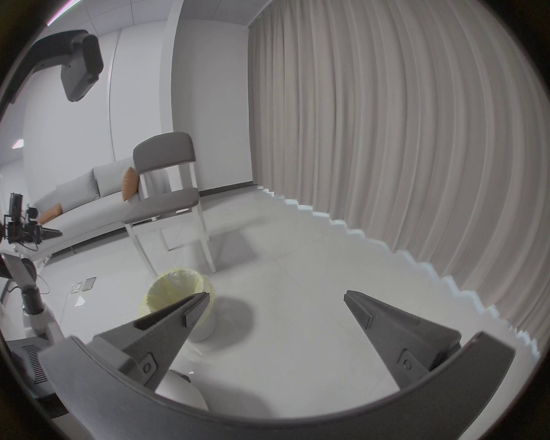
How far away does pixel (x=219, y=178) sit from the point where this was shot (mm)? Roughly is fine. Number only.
2153
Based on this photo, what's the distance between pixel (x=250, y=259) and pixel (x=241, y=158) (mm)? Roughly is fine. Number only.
1841
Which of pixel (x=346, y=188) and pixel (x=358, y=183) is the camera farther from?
pixel (x=346, y=188)
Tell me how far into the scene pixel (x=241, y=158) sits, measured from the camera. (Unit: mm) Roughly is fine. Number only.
2229
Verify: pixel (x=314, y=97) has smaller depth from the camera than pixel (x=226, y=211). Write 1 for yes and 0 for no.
1
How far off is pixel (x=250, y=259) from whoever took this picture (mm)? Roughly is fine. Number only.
903
